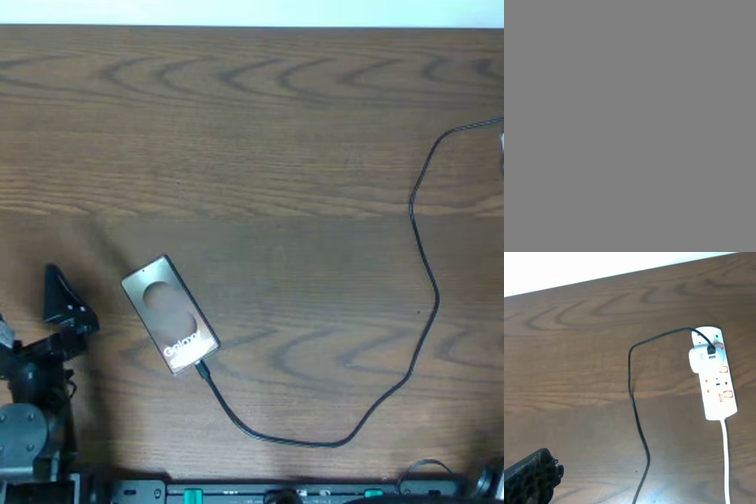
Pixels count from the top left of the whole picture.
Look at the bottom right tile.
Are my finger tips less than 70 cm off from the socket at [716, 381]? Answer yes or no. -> Yes
